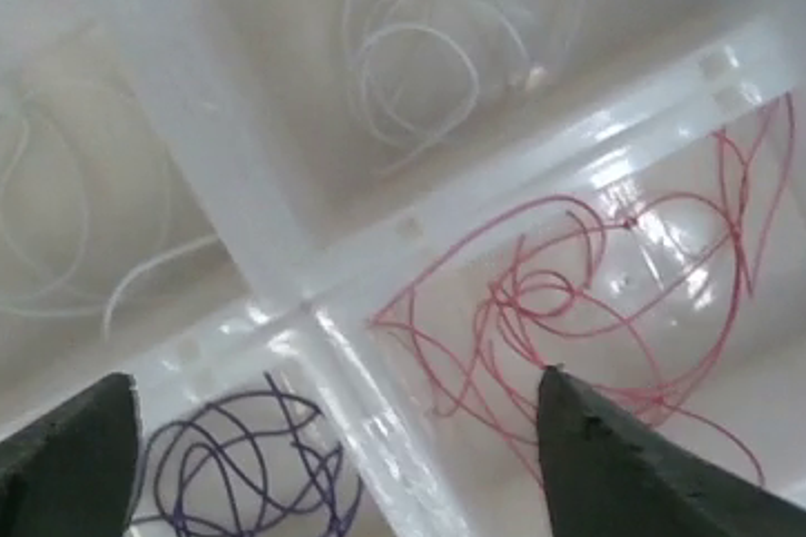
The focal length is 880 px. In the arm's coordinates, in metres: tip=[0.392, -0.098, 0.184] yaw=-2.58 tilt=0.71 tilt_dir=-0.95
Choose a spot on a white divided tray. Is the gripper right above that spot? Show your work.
White divided tray: pixel (239, 235)
Going straight down, the gripper lands at: (358, 289)
Offset right in the image ≈ -0.032 m
Offset up in the image ≈ 0.014 m
Image right, in the arm's axes = (cos(yaw), sin(yaw)) = (cos(-2.58), sin(-2.58)) = (-0.846, -0.533)
Image up, in the arm's axes = (-sin(yaw), cos(yaw)) = (0.533, -0.846)
Move = offset right · image right + offset up · image up = -0.032 · (-0.846, -0.533) + 0.014 · (0.533, -0.846) = (0.035, 0.005) m
Target = tip + move = (0.392, -0.098) + (0.035, 0.005) = (0.427, -0.093) m
Distance to move = √(0.035² + 0.005²) = 0.035 m
Lined up (within 0.02 m)? 0.035 ≥ 0.02, so no
